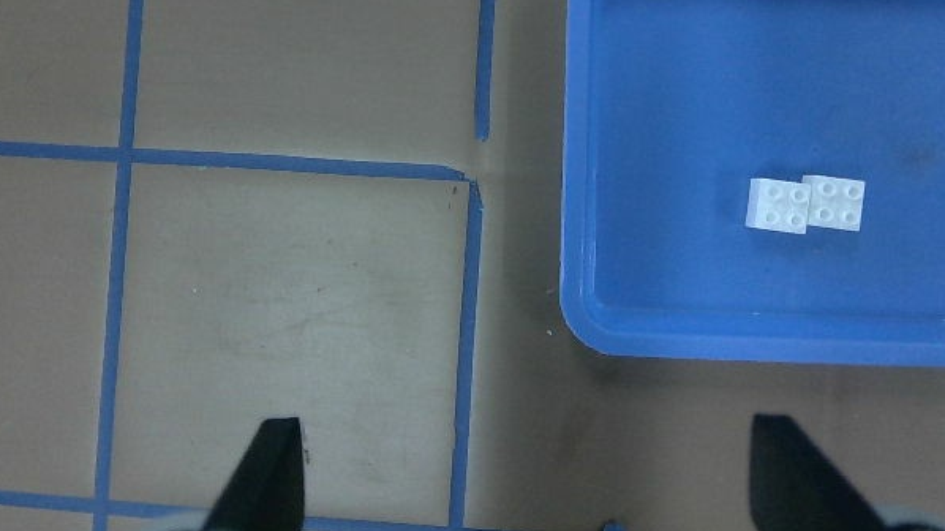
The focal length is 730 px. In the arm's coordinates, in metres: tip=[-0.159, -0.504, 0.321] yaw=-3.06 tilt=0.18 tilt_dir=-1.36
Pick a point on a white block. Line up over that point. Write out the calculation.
White block: pixel (776, 204)
Where the gripper would land: (508, 277)
Error right in the image ≈ 0.170 m
Error up in the image ≈ 0.046 m
Image right, in the arm's axes = (cos(yaw), sin(yaw)) = (cos(-3.06), sin(-3.06)) = (-0.997, -0.082)
Image up, in the arm's axes = (-sin(yaw), cos(yaw)) = (0.082, -0.997)
Move = error right · image right + error up · image up = 0.170 · (-0.997, -0.082) + 0.046 · (0.082, -0.997) = (-0.166, -0.060) m
Goal = tip + move = (-0.159, -0.504) + (-0.166, -0.060) = (-0.325, -0.564) m
Distance to move = √((-0.166)² + (-0.060)²) = 0.177 m
Lined up before the move (within 0.02 m)? 0.177 ≥ 0.02, so no
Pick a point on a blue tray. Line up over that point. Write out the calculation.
Blue tray: pixel (734, 59)
Where the gripper would land: (508, 277)
Error right in the image ≈ 0.152 m
Error up in the image ≈ 0.143 m
Image right, in the arm's axes = (cos(yaw), sin(yaw)) = (cos(-3.06), sin(-3.06)) = (-0.997, -0.082)
Image up, in the arm's axes = (-sin(yaw), cos(yaw)) = (0.082, -0.997)
Move = error right · image right + error up · image up = 0.152 · (-0.997, -0.082) + 0.143 · (0.082, -0.997) = (-0.140, -0.155) m
Goal = tip + move = (-0.159, -0.504) + (-0.140, -0.155) = (-0.299, -0.659) m
Distance to move = √((-0.140)² + (-0.155)²) = 0.209 m
Lined up before the move (within 0.02 m)? 0.209 ≥ 0.02, so no
